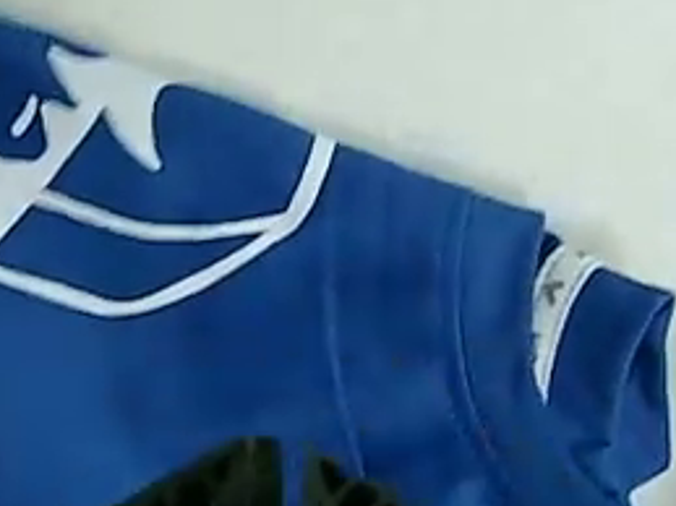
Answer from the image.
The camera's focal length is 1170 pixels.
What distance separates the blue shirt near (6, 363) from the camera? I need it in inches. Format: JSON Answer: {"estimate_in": 10.2}
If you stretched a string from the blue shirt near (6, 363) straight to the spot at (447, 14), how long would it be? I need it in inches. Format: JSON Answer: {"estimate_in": 5.0}
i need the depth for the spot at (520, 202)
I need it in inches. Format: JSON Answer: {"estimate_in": 10.8}
